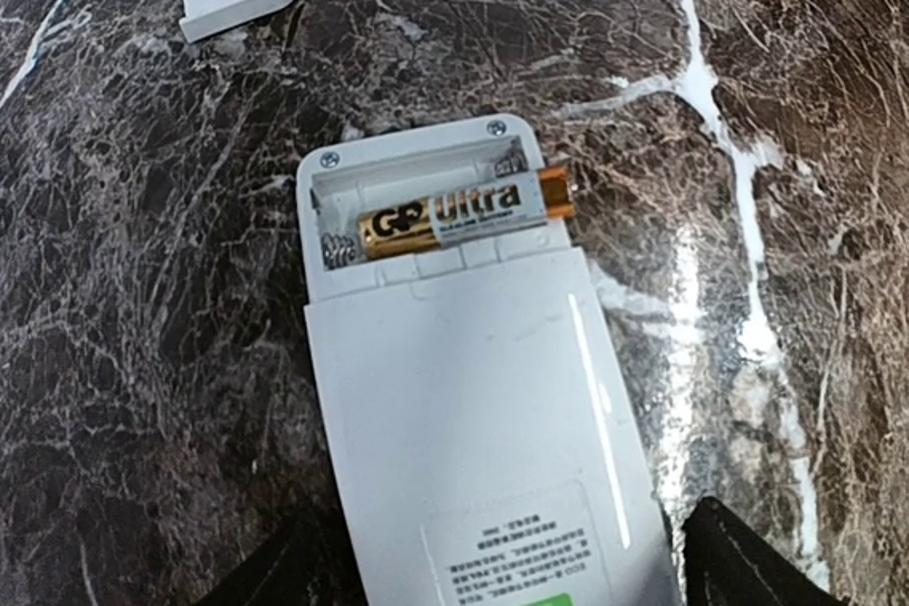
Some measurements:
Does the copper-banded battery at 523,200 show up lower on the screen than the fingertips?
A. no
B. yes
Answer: A
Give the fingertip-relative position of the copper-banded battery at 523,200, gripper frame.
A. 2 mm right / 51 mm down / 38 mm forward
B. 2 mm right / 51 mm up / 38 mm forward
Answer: B
